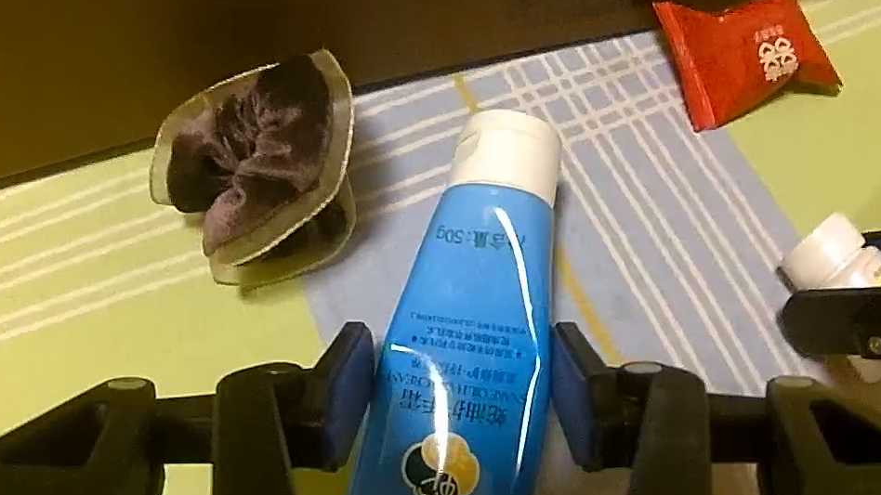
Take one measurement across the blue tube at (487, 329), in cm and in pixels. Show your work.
Actual size: about 3.5 cm
Edges: (397, 309), (550, 344)
Size in pixels = sqrt((550 - 397)^2 + (344 - 309)^2) = 157 px
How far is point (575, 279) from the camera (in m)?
0.197
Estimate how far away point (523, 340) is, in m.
0.146
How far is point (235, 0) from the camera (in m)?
0.175
